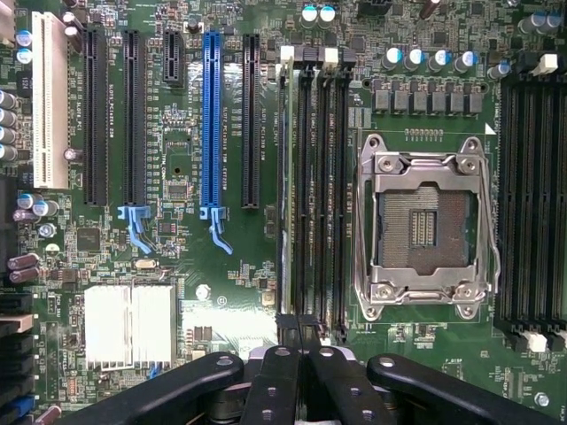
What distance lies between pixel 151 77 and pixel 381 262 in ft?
0.528

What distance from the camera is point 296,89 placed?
0.189 metres

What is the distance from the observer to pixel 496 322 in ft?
0.647

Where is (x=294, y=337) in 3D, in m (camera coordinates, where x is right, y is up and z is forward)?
(0.004, -0.045, 0.129)

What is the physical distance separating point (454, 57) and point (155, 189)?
0.597 ft

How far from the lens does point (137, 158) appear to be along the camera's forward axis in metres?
0.186

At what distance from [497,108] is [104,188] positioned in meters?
0.223

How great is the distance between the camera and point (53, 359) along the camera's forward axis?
189 mm

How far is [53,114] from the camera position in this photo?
0.569ft

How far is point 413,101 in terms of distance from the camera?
190mm

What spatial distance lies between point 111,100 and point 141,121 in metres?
0.021

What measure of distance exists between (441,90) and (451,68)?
0.014 m

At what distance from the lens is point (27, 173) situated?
182mm

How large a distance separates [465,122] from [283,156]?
10.6 cm

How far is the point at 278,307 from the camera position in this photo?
19.2 centimetres

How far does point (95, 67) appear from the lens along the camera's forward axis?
17.8cm

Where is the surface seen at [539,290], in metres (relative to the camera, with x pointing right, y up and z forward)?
(0.147, -0.043, 0.197)

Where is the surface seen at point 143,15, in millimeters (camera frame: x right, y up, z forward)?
(-75, 108, 186)
